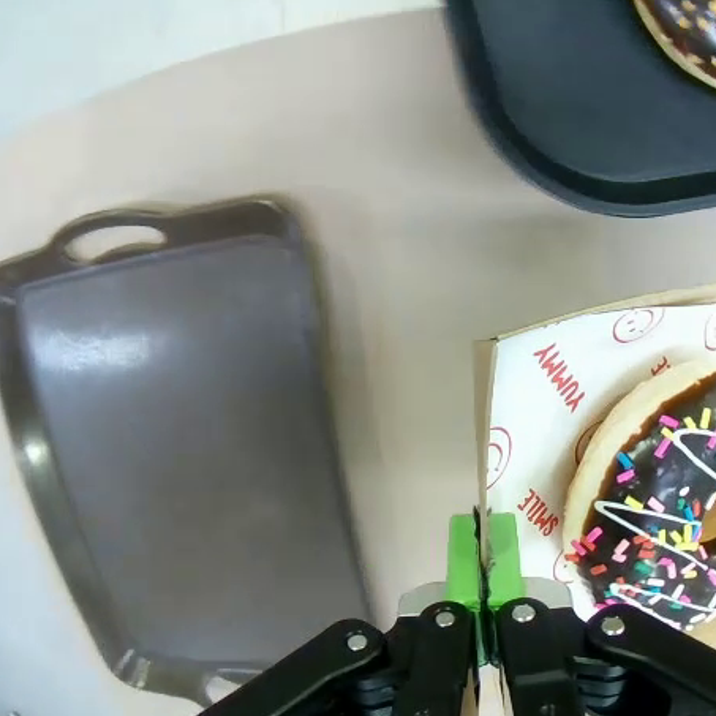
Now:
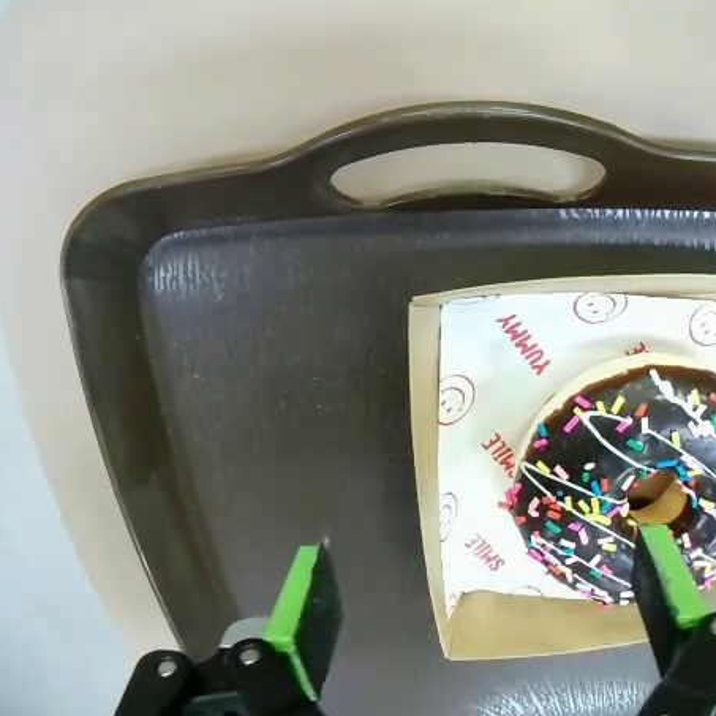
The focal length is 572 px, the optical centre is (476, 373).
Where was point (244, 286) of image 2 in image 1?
[51, 309]
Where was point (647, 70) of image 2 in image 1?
[195, 171]
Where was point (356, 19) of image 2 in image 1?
[81, 175]
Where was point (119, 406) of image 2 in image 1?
[4, 371]
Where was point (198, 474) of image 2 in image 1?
[42, 411]
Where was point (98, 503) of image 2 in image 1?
[4, 435]
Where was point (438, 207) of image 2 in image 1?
[113, 262]
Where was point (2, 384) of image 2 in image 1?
out of view
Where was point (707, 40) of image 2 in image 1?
[225, 143]
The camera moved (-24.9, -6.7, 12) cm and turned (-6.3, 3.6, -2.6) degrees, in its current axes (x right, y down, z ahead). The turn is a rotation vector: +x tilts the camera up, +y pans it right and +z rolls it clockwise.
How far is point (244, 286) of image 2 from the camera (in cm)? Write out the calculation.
In image 1: (51, 309)
Lens distortion: too large to triangulate
Estimated depth ≈ 19.1 cm
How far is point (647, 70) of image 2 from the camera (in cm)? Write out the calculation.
In image 1: (195, 171)
Lens distortion: too large to triangulate
Estimated depth ≈ 17.0 cm
